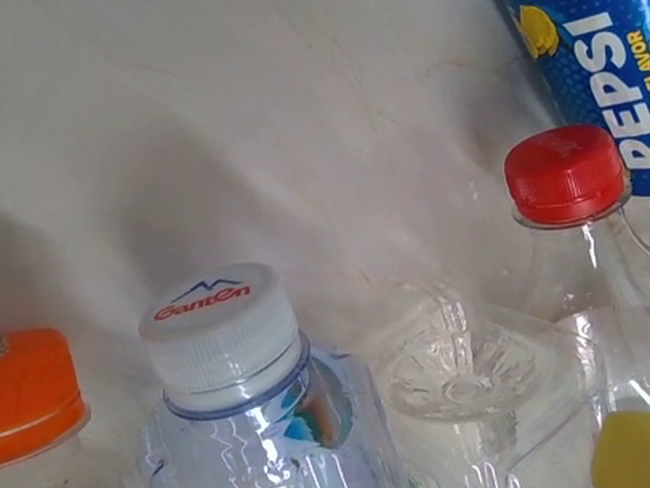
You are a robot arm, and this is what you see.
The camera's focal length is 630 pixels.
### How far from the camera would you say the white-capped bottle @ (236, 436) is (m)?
0.124 meters.

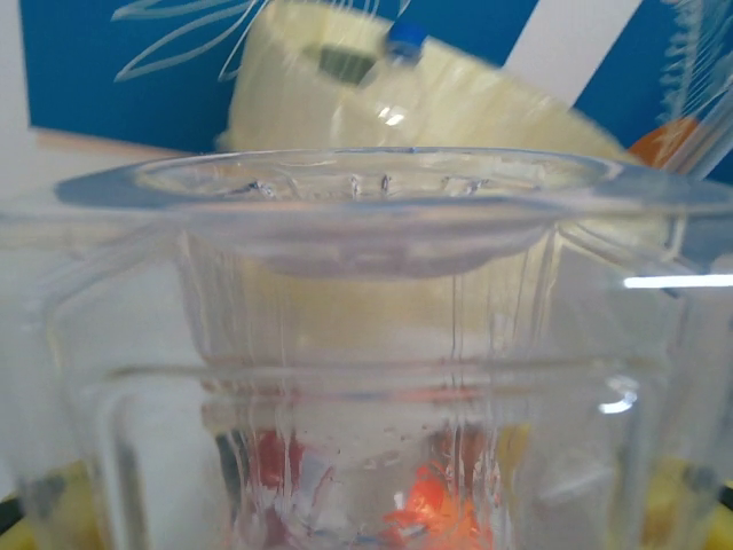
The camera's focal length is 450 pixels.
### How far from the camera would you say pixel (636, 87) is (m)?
0.552 meters.

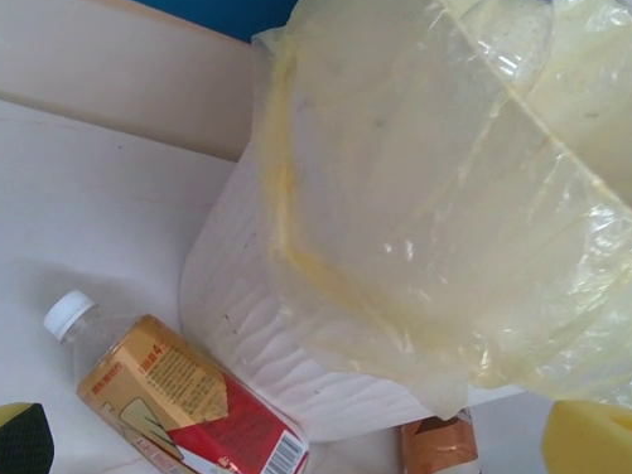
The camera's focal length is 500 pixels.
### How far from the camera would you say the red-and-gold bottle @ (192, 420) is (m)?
0.279 meters.

